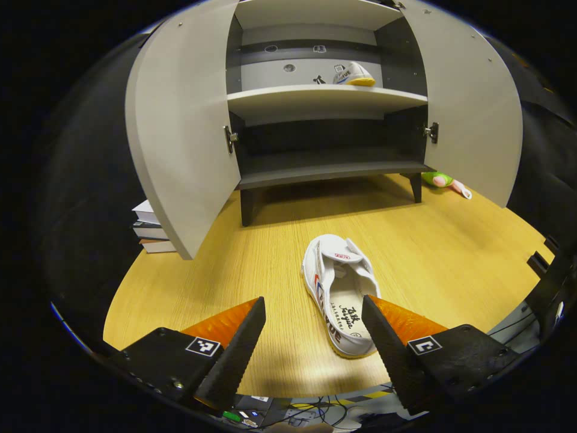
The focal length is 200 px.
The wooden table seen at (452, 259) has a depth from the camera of 9.8 in.
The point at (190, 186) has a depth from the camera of 7.9 in.
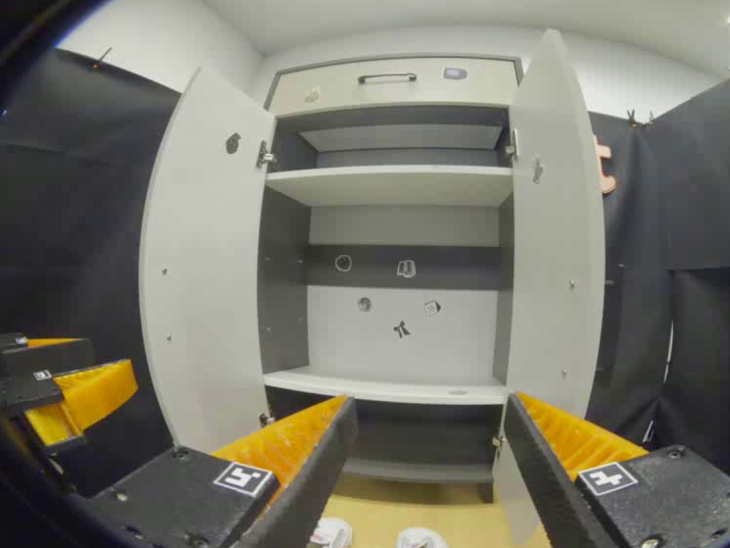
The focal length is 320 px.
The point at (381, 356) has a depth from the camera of 27.2 in.
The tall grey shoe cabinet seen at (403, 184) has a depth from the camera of 20.7 in.
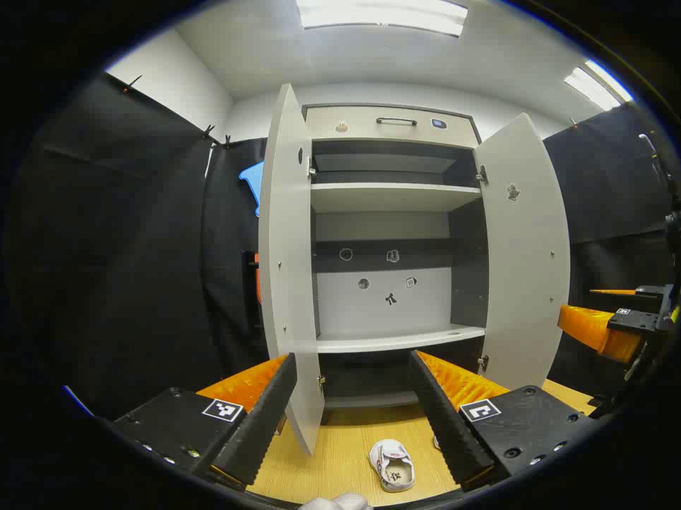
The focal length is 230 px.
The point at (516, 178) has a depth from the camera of 14.4 in.
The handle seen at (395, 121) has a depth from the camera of 22.3 in.
